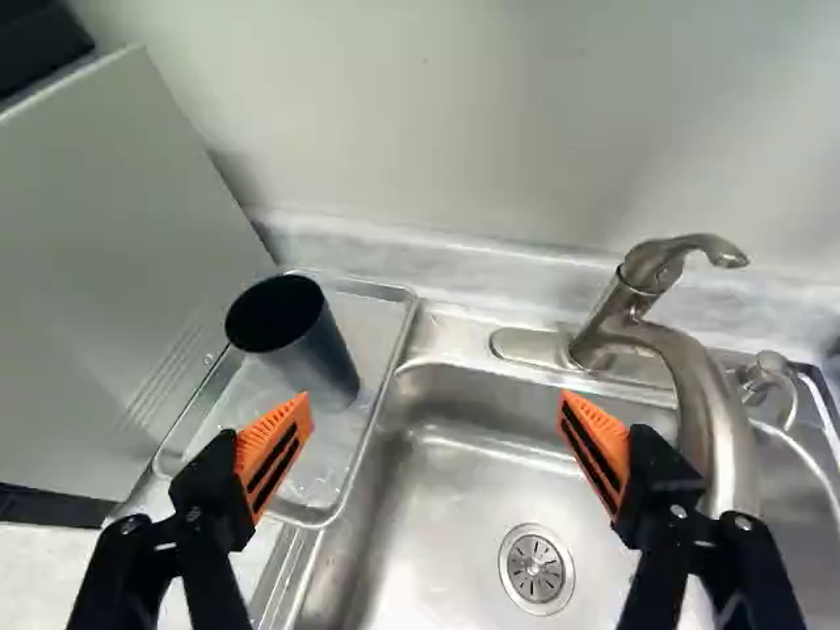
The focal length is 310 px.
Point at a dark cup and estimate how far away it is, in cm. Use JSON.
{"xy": [311, 351], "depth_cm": 28.3}
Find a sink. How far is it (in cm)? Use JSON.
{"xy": [452, 505], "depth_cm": 52.3}
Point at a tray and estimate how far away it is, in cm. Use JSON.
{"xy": [373, 322], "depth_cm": 47.3}
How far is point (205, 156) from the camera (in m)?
0.347
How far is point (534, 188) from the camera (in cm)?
36.7
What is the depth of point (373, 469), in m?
0.454
